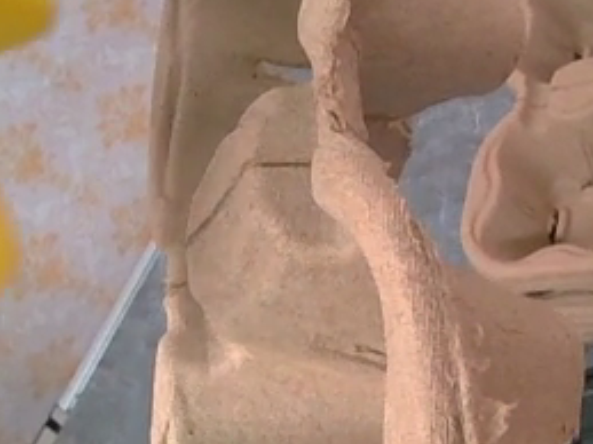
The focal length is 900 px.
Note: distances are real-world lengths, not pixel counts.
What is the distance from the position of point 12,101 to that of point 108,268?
16.3cm

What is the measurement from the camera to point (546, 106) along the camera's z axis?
1.431 ft

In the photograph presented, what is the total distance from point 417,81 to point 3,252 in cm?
6.4

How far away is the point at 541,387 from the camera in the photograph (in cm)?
11.6

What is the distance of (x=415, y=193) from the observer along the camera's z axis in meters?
0.602

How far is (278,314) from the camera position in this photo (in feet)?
0.507

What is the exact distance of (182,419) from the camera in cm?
16.8

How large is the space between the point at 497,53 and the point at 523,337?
0.173ft

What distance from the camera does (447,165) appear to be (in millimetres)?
595

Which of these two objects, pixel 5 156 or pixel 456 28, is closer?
pixel 456 28

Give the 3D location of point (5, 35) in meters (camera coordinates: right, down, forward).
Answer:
(-0.047, -0.030, 0.164)

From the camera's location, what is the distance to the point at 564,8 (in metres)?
0.491

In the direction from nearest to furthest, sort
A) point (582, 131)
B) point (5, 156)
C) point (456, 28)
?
point (456, 28) → point (582, 131) → point (5, 156)

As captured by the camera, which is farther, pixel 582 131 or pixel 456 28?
pixel 582 131

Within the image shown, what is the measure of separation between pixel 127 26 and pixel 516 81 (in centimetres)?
40.8

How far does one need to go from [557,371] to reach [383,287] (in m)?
0.040

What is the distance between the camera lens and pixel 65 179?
30.42 inches

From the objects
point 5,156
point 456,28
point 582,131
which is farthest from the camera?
point 5,156

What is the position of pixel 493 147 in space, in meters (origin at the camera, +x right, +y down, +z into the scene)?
(0.095, -0.036, 0.429)

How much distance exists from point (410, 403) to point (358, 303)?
58 millimetres

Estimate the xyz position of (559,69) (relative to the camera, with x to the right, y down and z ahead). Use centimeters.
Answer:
(13.1, -7.6, 43.9)

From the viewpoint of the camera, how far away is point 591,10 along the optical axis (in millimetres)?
490
